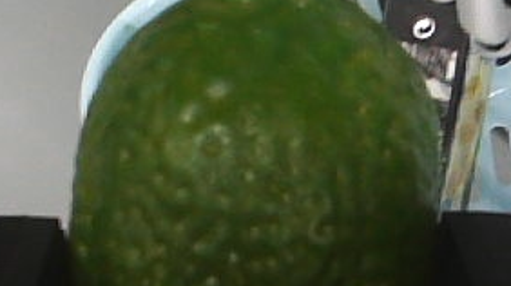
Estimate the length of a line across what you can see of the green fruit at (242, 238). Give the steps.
Real size ≈ 4.6 cm
Edges: (69, 238), (432, 238)
Size in pixels = 432 − 69 = 363 px
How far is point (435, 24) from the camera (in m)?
0.35
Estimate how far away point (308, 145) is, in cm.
10.2
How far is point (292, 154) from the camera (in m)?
0.10
